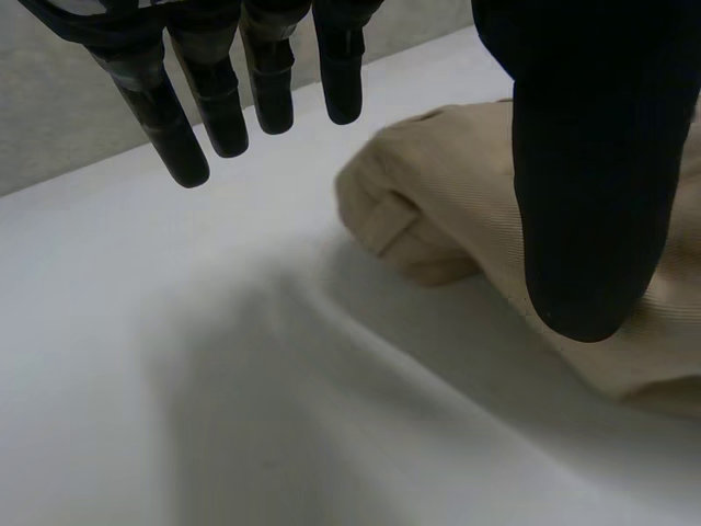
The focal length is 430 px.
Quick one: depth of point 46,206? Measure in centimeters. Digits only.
46.5
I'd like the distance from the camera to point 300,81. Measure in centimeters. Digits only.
70.3
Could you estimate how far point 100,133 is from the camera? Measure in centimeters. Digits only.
56.7
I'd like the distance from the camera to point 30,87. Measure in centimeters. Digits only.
50.9
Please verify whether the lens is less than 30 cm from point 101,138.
No
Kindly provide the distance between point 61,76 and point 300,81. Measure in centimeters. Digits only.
33.3
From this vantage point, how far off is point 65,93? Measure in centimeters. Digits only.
53.1
